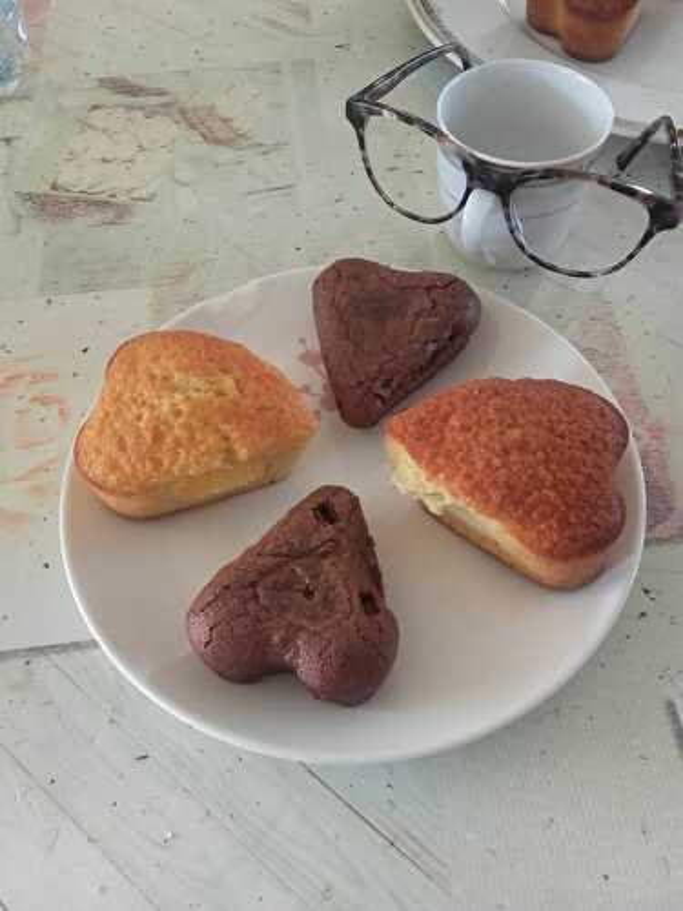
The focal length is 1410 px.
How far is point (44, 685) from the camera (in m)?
0.512
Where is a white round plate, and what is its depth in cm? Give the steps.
Position in the image: (421, 565)
Endpoints: (66, 565), (634, 571)
Size in pixels = sqrt((634 - 66)^2 + (571 - 565)^2) = 568 px
Actual size ≈ 20.0 cm
Distance = focal length * actual size / size in pixels = 1410 * 20.0 / 568 = 49.6 cm
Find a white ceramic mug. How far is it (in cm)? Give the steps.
Position in the image: (518, 143)
Endpoints: (478, 261), (547, 62)
Size in pixels = sqrt((547 - 478)^2 + (261 - 62)^2) = 211 px
Actual size ≈ 9.1 cm
Distance = focal length * actual size / size in pixels = 1410 * 9.1 / 211 = 60.8 cm
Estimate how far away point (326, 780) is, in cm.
48.5
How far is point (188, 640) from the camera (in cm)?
48.9
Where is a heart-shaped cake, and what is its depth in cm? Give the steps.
Position in the image: (518, 472)
Endpoints: (397, 414), (623, 523)
Size in pixels = sqrt((623 - 397)^2 + (523 - 414)^2) = 251 px
Actual size ≈ 8.9 cm
Distance = focal length * actual size / size in pixels = 1410 * 8.9 / 251 = 50.0 cm
